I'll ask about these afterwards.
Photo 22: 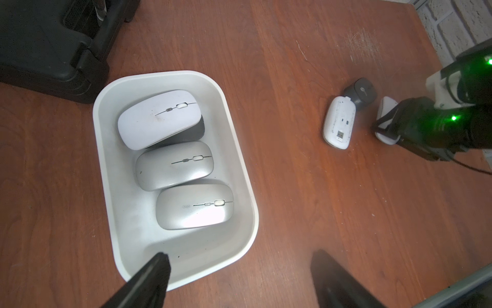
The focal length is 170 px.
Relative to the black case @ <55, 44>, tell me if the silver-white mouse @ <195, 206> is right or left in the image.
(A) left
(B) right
(B) right

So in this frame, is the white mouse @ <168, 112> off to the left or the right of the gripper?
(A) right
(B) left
(B) left

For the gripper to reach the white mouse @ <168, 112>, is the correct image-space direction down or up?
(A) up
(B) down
(A) up

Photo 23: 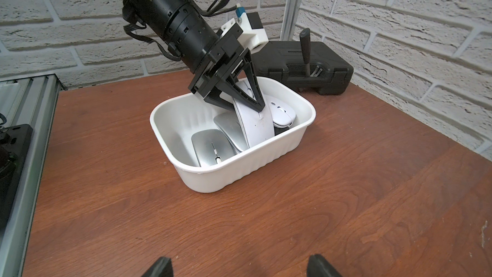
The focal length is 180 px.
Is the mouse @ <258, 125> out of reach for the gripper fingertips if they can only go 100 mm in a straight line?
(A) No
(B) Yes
(B) Yes

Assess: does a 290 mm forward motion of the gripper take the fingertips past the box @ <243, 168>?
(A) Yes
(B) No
(A) Yes

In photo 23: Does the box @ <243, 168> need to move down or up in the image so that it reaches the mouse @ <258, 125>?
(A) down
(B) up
(B) up

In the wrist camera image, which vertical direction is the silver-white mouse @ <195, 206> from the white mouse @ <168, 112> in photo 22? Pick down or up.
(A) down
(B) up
(A) down

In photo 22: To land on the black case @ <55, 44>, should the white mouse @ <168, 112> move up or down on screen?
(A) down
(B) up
(B) up

